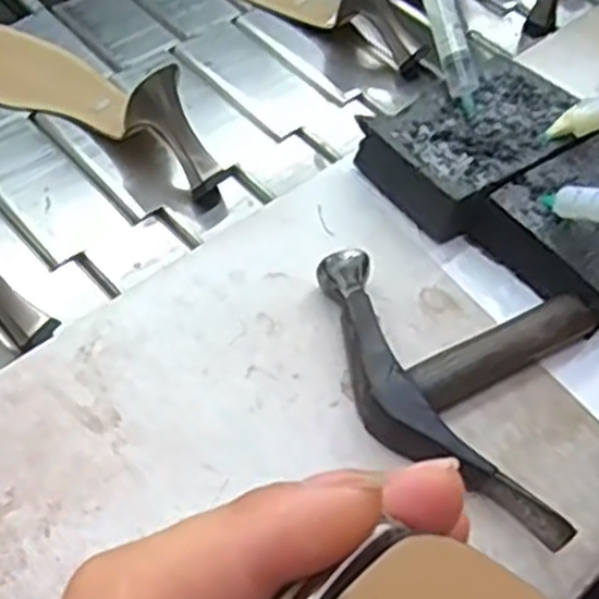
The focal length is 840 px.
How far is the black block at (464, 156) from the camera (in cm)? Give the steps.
Opposite edges: (388, 199), (539, 75)
True size ~ 11.6 cm
Apparent size = sqrt((539 - 388)**2 + (199 - 75)**2) = 195 px
Depth = focal length * true size / apparent size = 840 * 11.6 / 195 = 50.0 cm
